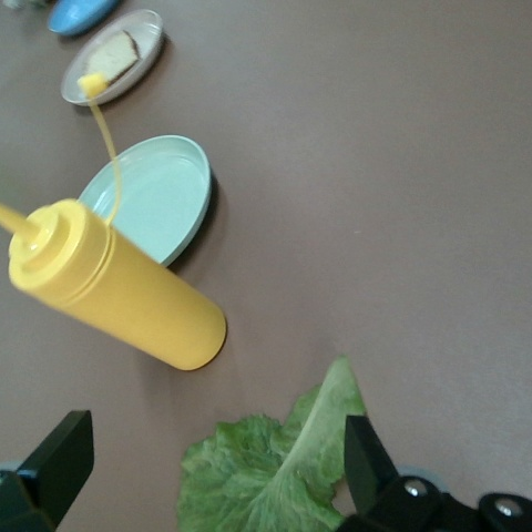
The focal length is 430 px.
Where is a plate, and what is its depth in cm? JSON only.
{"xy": [165, 171], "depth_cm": 49.6}
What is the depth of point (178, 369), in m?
0.369
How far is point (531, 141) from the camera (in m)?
0.319
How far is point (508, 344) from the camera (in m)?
0.263
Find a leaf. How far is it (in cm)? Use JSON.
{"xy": [264, 476], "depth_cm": 27.9}
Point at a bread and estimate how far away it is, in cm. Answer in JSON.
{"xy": [113, 58], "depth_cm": 69.2}
